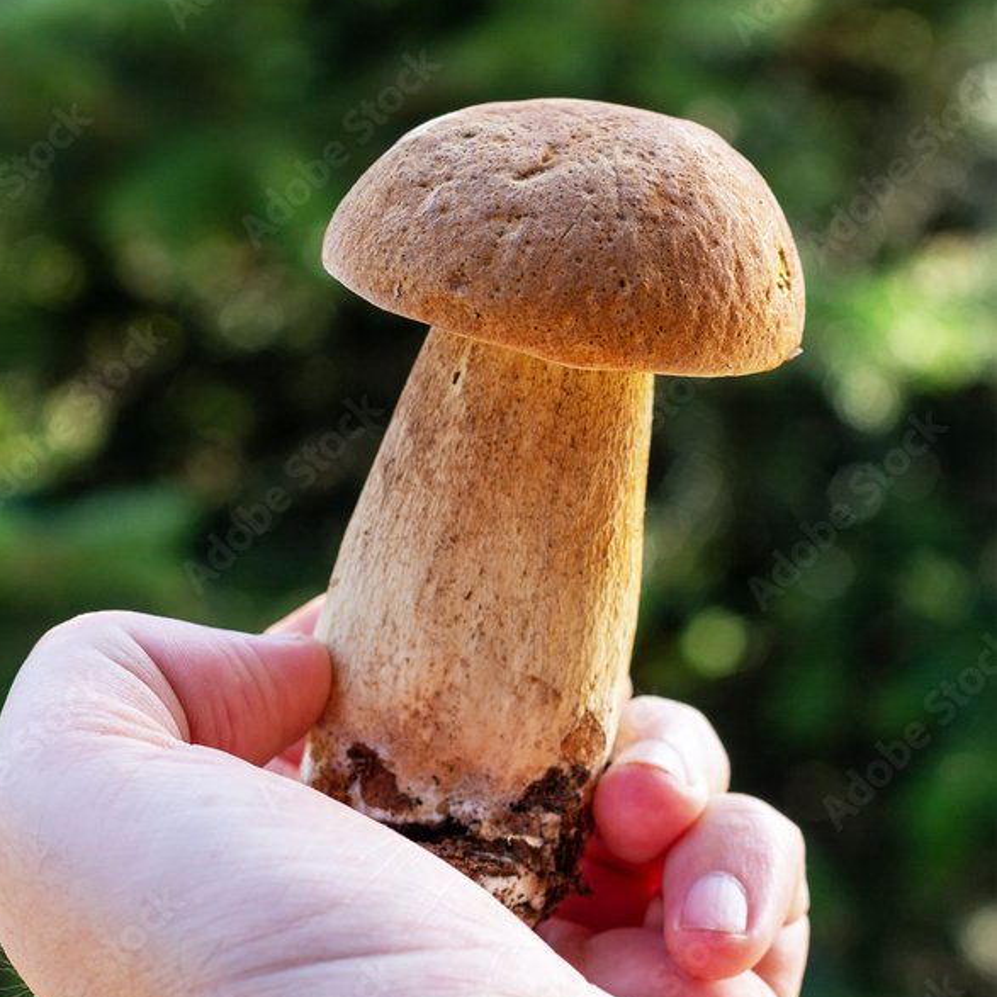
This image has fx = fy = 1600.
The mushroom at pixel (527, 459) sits 0.263 metres from the camera.
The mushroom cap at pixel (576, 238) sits 0.231 metres from the camera.
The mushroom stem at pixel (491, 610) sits 0.266 metres from the camera.
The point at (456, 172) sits 0.240 metres from the camera.
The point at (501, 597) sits 0.266 metres from the camera.
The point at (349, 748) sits 0.279 metres from the camera.
